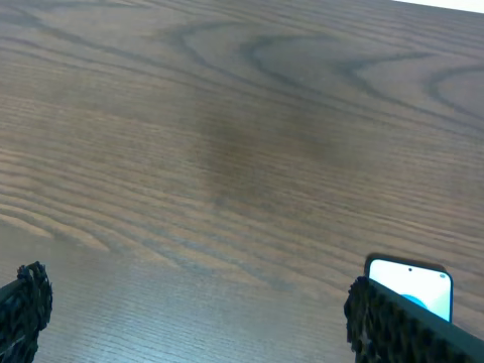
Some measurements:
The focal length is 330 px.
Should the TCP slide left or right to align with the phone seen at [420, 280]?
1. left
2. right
2
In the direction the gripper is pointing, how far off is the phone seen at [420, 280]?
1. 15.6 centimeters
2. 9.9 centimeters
1
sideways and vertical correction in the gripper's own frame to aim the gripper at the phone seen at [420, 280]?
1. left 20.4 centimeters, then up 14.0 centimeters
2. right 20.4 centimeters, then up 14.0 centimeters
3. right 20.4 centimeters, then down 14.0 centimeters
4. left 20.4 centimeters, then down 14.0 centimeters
3
